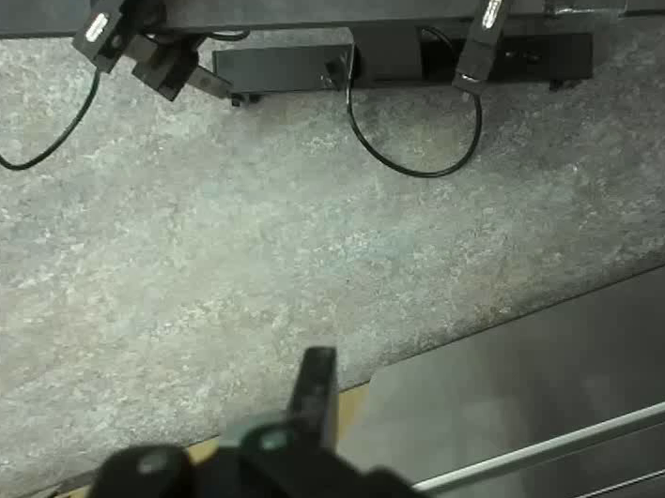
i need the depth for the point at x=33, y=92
~4.1 feet
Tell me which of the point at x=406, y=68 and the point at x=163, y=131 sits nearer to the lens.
The point at x=406, y=68
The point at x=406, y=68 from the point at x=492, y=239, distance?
~1.1 feet
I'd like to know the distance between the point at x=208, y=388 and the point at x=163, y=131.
~1.5 feet
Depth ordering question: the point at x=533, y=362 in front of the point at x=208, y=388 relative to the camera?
Yes
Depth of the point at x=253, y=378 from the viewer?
~4.1 feet
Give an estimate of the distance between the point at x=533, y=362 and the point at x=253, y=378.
~2.2 feet
